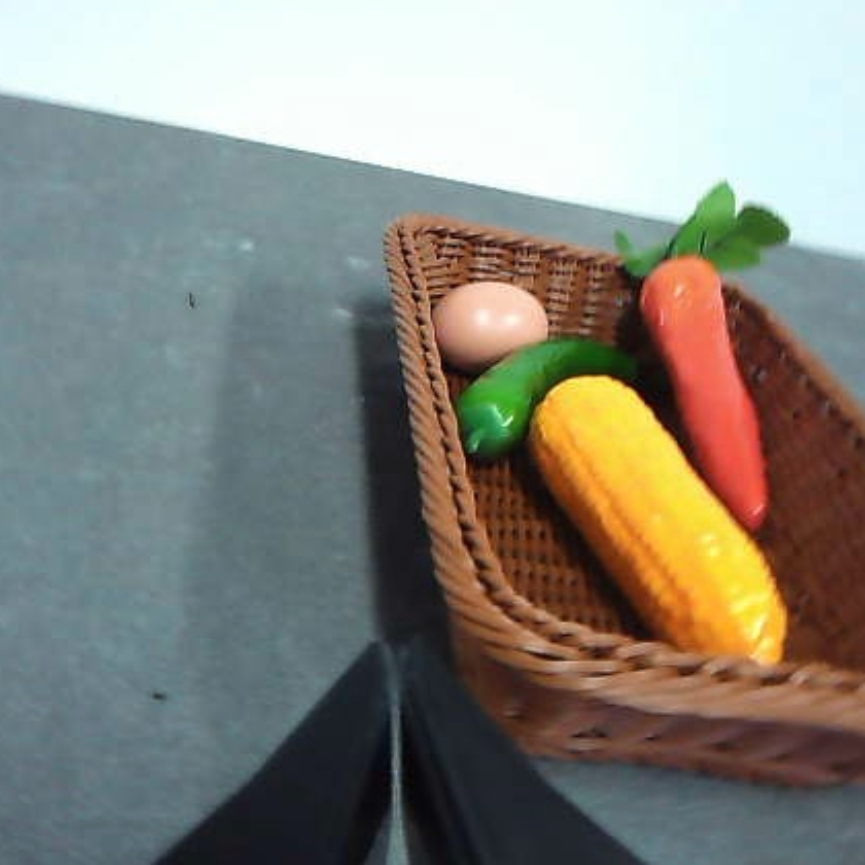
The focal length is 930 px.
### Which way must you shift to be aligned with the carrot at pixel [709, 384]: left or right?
right

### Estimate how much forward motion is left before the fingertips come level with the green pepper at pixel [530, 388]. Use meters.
0.259 m

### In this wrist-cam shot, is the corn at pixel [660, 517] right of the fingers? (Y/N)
Y

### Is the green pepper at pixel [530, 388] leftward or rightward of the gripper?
right

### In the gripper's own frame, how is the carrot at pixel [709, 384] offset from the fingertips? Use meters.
right 0.136 m, down 0.049 m, forward 0.289 m

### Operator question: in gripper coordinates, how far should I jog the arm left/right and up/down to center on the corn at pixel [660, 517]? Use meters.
right 0.083 m, down 0.057 m

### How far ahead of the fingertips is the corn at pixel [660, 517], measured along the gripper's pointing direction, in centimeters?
16.8 cm

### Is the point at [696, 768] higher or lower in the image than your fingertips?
lower

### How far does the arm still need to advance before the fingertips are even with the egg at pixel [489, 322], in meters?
0.306 m

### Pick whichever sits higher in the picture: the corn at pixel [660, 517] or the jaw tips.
the corn at pixel [660, 517]

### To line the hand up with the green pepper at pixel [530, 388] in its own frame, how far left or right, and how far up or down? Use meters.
right 0.053 m, down 0.042 m

